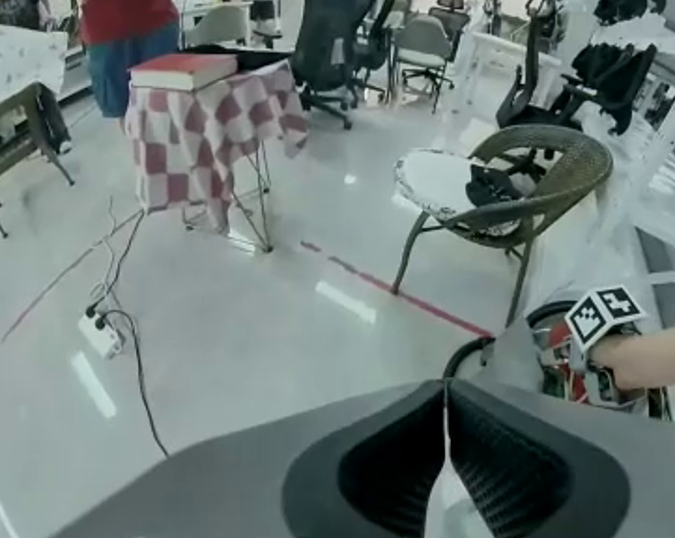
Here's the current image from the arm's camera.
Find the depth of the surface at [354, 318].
0.976 m
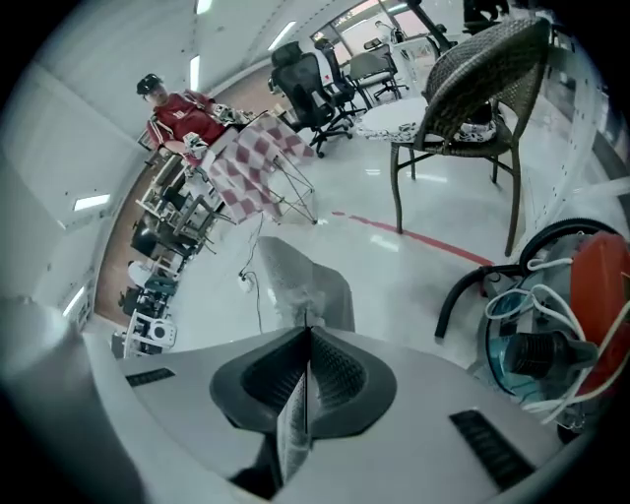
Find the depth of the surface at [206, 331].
1.141 m
